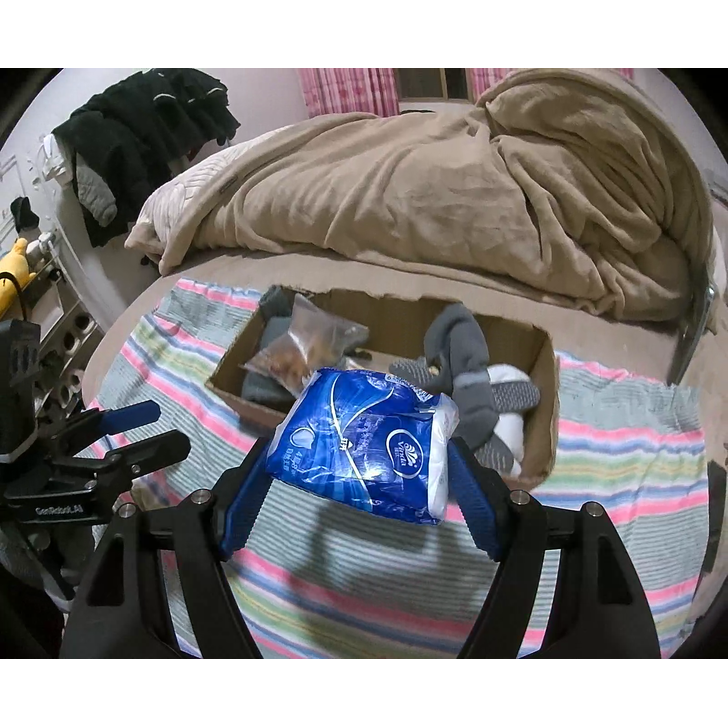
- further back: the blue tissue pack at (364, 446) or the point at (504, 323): point at (504, 323)
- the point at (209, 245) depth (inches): 20
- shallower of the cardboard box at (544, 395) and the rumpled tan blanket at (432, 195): cardboard box
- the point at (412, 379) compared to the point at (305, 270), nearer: point at (412, 379)
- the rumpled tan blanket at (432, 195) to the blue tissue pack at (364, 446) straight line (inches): 13
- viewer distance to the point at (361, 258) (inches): 16
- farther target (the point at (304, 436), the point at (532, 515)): point at (304, 436)
